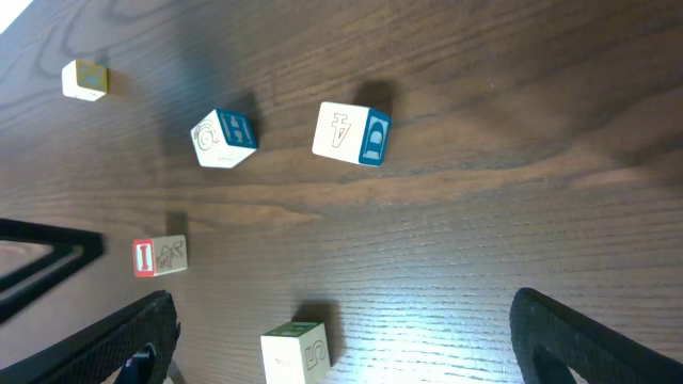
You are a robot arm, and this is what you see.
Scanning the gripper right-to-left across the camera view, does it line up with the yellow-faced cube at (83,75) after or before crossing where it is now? after
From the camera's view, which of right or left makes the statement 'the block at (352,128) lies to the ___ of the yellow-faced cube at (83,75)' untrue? left
